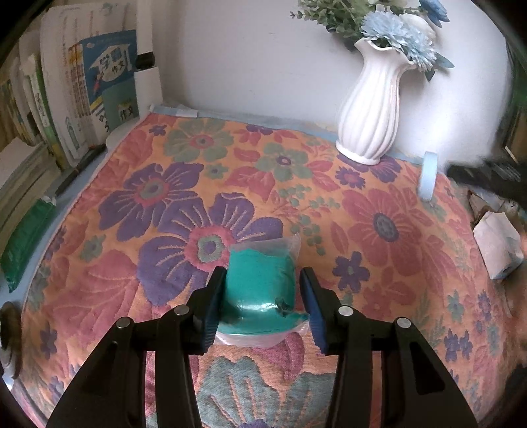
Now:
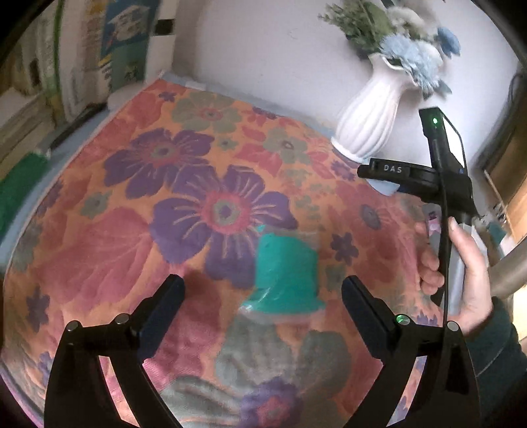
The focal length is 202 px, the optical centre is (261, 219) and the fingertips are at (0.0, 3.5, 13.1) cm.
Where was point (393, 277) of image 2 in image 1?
[415, 296]
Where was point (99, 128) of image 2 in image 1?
[96, 172]
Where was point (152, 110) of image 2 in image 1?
[143, 147]
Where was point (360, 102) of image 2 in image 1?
[357, 96]
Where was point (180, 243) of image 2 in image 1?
[163, 284]
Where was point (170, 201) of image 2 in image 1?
[155, 242]
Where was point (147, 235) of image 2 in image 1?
[133, 277]
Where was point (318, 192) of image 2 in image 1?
[318, 209]
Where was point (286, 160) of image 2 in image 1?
[281, 178]
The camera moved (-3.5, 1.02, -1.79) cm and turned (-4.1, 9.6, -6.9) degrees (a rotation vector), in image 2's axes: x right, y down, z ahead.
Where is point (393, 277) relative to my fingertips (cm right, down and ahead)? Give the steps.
Same point in image 1: (415, 296)
Lens distortion: too large to triangulate
Depth by eye ≈ 16.4 cm
Right of the camera ≈ 13.1 cm
Down from the camera ≈ 5.7 cm
Offset = (right, down, depth) - fingertips = (13.1, 5.7, 16.4) - (0.0, 3.5, 13.1) = (13.1, 2.2, 3.3) cm
Between the fingers? no
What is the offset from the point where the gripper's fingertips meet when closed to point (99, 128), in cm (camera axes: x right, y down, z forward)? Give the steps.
Same point in image 1: (96, 172)
Lens distortion: too large to triangulate
Depth by eye ≈ 15.7 cm
Right of the camera ≈ -18.4 cm
Down from the camera ≈ -10.4 cm
Offset = (right, down, depth) - fingertips = (-18.4, -10.4, 15.7) - (0.0, 3.5, 13.1) = (-18.4, -13.9, 2.6) cm
Between the fingers? no
